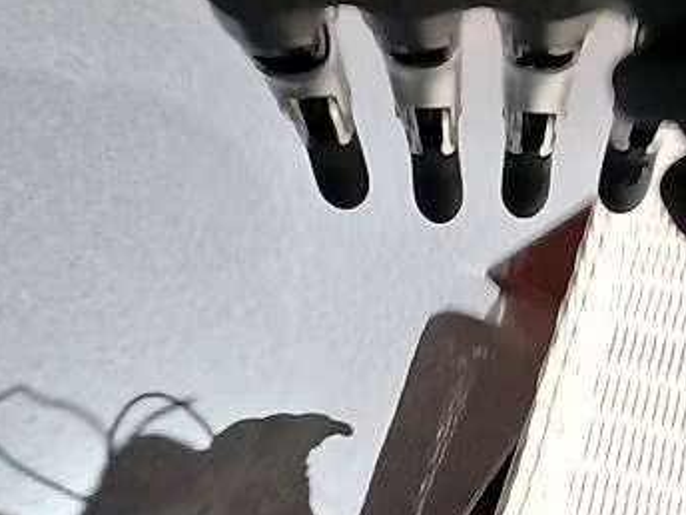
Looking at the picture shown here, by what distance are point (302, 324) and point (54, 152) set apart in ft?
0.763

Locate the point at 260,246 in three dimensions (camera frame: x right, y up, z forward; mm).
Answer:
(-70, 7, 580)

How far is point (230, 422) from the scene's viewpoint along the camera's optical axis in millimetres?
510

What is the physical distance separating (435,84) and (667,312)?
177 millimetres

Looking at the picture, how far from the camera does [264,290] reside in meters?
0.562

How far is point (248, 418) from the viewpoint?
51.5 cm

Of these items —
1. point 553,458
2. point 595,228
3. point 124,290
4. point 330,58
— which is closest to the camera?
point 330,58

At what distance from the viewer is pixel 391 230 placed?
62.2cm

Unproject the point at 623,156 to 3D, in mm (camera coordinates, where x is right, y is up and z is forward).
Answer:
(69, 25, 153)

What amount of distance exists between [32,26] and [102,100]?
8.0cm

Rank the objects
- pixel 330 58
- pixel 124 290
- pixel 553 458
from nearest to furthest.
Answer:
pixel 330 58
pixel 553 458
pixel 124 290

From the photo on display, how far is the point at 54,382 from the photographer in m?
0.496

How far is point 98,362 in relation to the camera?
50.8 cm

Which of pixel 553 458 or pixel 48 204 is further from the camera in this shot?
pixel 48 204

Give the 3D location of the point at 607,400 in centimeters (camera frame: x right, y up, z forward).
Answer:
(11.1, -5.9, 24.5)

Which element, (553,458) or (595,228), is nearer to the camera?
(553,458)

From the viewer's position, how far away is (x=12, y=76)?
0.591m

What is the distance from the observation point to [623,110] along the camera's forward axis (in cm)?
7.3

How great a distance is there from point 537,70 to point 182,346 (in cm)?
42.9

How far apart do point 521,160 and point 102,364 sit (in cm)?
41.6

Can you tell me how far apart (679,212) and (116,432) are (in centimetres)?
49.2

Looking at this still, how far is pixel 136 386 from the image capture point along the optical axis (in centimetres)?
50.7

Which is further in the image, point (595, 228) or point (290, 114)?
point (595, 228)
